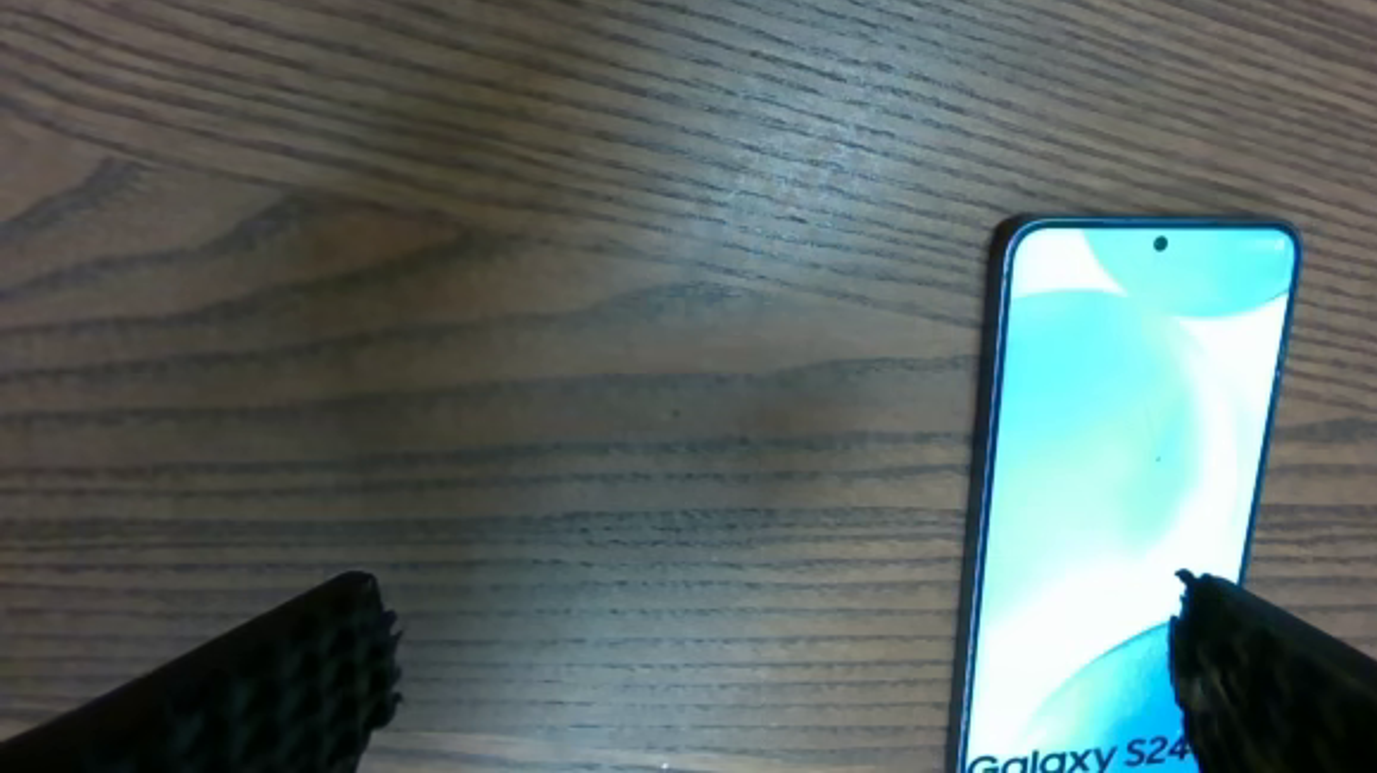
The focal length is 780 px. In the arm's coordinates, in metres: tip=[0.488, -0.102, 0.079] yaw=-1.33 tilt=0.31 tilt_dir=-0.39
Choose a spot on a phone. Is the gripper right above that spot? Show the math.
Phone: at (1137, 305)
Where the gripper would land: (691, 421)
Offset right in the picture ≈ 0.100 m
Offset up in the picture ≈ 0.027 m
Picture right, in the arm's axes = (cos(yaw), sin(yaw)) = (cos(-1.33), sin(-1.33)) = (0.238, -0.971)
Picture up, in the arm's axes = (-sin(yaw), cos(yaw)) = (0.971, 0.238)
Move = offset right × picture right + offset up × picture up = 0.100 × (0.238, -0.971) + 0.027 × (0.971, 0.238) = (0.050, -0.091) m
Target = tip + move = (0.488, -0.102) + (0.050, -0.091) = (0.538, -0.193) m
Distance to move = √(0.050² + (-0.091)²) = 0.104 m
Lined up (within 0.02 m)? 0.104 ≥ 0.02, so no
